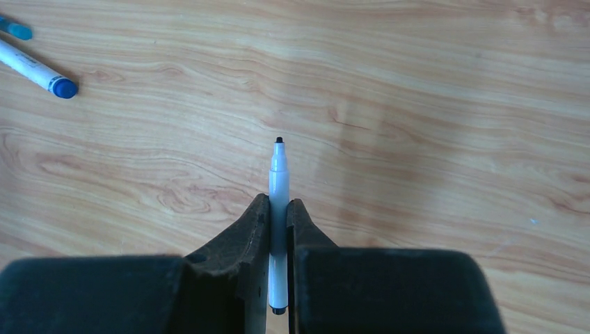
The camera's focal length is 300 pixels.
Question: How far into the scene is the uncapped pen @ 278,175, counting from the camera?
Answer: 13.4 centimetres

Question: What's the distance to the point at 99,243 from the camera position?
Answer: 25.9 centimetres

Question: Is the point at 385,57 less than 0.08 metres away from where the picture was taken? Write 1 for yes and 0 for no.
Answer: 0

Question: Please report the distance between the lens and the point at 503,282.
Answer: 16.5 centimetres

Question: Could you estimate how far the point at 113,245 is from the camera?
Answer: 25.4 centimetres

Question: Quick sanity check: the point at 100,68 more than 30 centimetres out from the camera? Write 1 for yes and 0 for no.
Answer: 0

